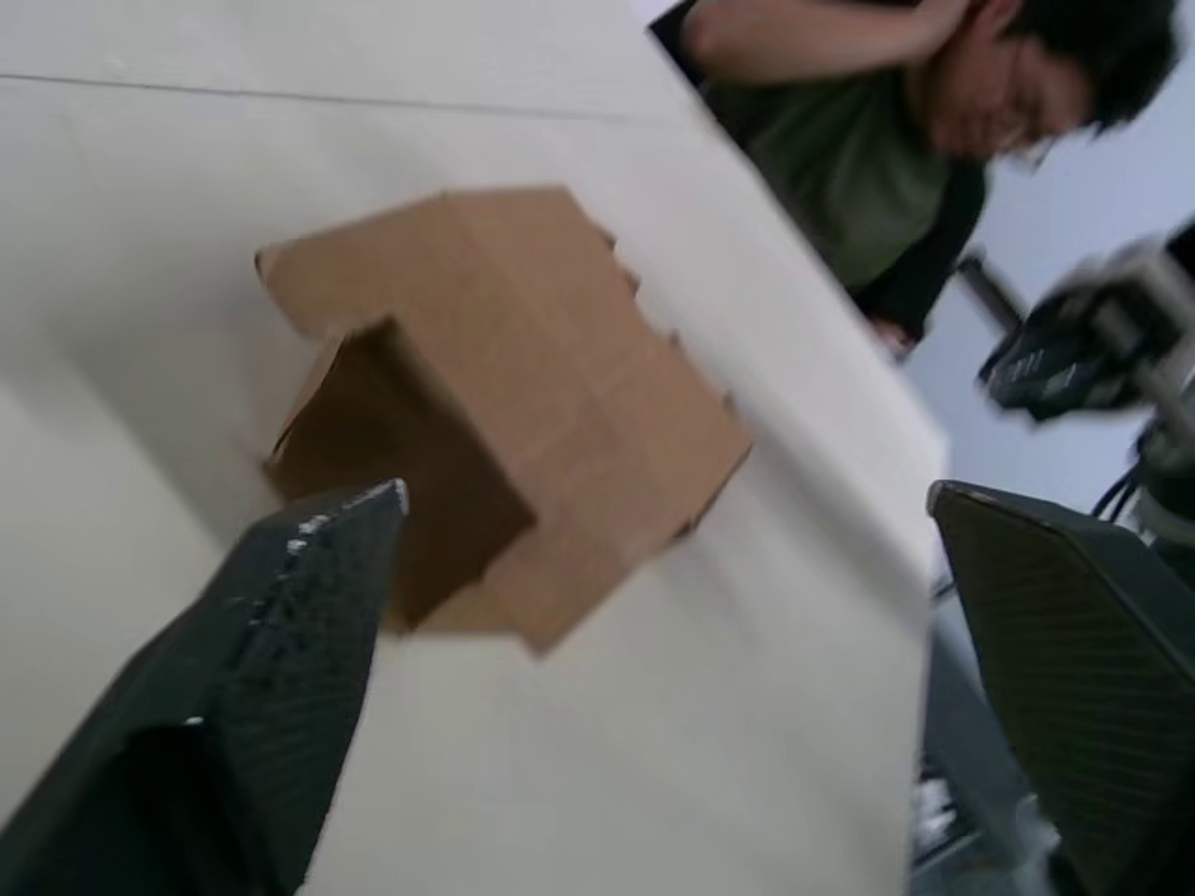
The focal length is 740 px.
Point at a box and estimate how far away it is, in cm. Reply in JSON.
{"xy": [492, 372], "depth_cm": 16.9}
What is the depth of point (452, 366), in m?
0.164
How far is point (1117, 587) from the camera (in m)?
0.066
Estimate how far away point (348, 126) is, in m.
0.291
